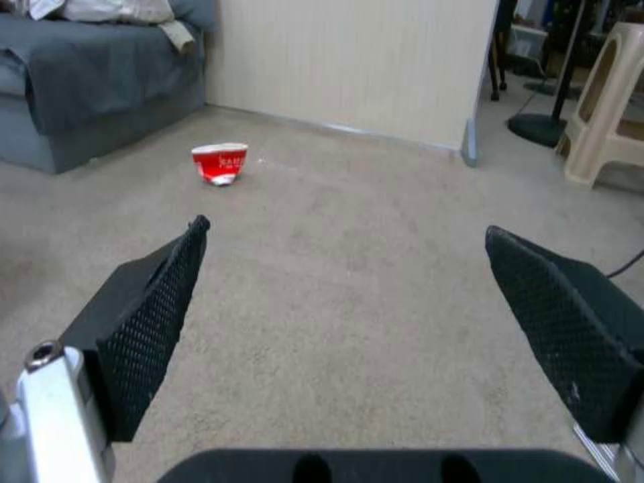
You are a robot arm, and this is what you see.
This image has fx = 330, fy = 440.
Distance (the surface at (393, 122), the surface at (513, 250)): 134.4 cm.
distance from camera to the surface at (616, 89): 105.5 cm.
distance from camera to the surface at (312, 172): 108.0 cm.
the surface at (371, 344) z-depth: 56.2 cm.
measured distance the surface at (312, 172) to the surface at (483, 414): 75.3 cm.
the surface at (316, 418)-the surface at (393, 122) closer to camera: The surface at (316, 418).
the surface at (513, 250) depth value: 10.2 cm.
